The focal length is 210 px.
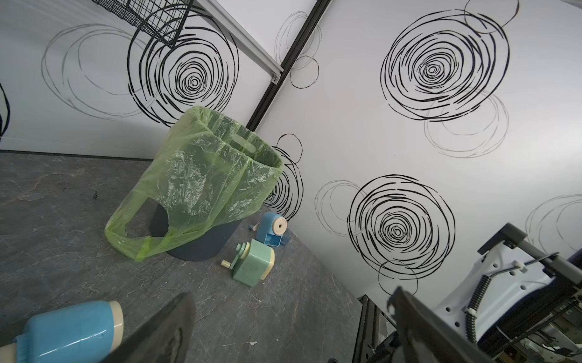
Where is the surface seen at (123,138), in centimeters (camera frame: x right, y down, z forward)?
(-43.7, -10.6, 55.8)

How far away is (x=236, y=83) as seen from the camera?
733 mm

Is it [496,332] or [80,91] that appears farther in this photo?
[496,332]

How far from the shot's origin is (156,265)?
38.5 centimetres

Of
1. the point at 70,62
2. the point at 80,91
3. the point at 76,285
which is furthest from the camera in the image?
the point at 80,91

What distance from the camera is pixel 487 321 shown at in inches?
11.58

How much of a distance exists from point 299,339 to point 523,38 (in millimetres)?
914

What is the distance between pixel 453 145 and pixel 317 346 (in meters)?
0.63

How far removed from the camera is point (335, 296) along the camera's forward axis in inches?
25.09

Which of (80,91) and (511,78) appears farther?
(511,78)

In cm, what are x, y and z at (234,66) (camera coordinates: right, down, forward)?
(-18.0, -34.5, 68.4)

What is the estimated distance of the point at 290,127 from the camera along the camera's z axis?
85.3cm

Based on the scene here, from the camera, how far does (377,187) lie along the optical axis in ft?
2.37

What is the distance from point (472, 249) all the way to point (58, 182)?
39.47 inches

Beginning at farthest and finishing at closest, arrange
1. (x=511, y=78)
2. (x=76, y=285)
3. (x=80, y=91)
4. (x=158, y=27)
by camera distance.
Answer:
(x=511, y=78), (x=158, y=27), (x=80, y=91), (x=76, y=285)

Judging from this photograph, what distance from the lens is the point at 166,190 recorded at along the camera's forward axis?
0.29 m

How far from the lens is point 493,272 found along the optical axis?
31.0 cm

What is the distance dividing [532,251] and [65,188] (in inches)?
30.32

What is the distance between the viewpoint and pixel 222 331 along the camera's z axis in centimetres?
36.6

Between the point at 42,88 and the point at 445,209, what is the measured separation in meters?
0.99

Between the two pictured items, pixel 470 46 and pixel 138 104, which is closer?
pixel 138 104

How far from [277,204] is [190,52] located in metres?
0.56

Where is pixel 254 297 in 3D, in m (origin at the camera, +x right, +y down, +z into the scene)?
(-0.078, 0.234, 0.460)
